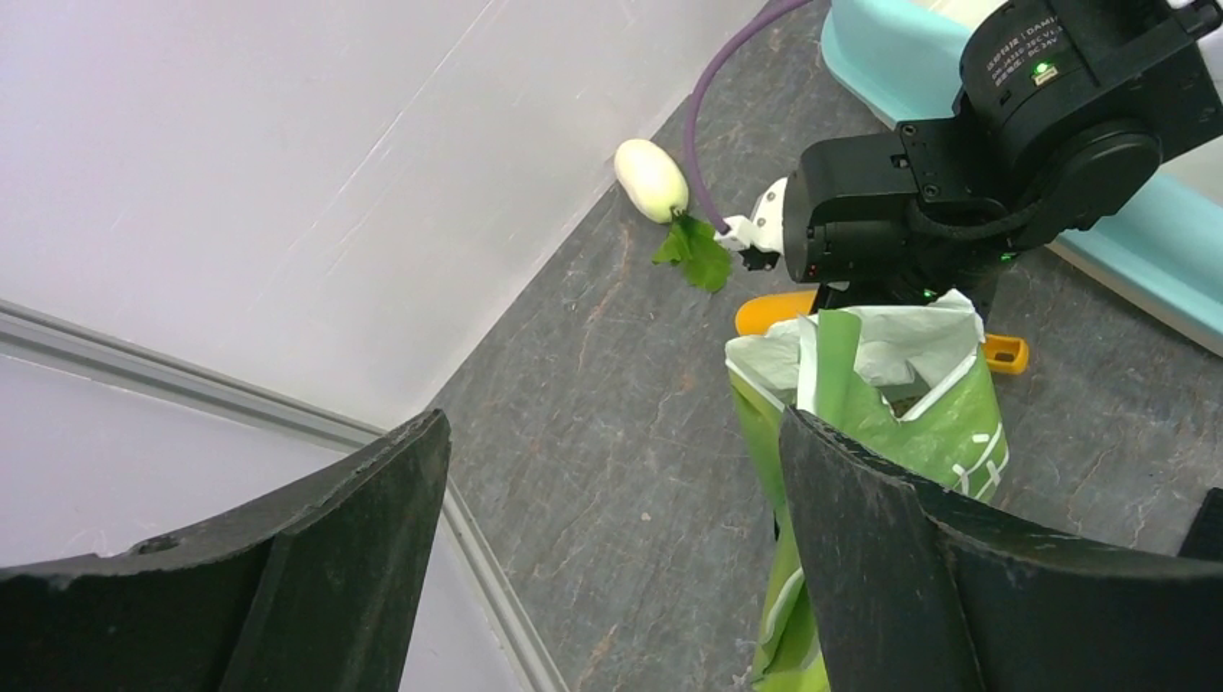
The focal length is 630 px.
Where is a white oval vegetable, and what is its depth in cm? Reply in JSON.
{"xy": [651, 180], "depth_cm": 64.5}
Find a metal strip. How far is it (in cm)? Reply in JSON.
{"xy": [43, 339], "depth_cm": 51.0}
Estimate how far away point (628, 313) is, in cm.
65.6
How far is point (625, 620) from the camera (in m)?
0.527
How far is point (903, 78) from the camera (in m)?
0.437
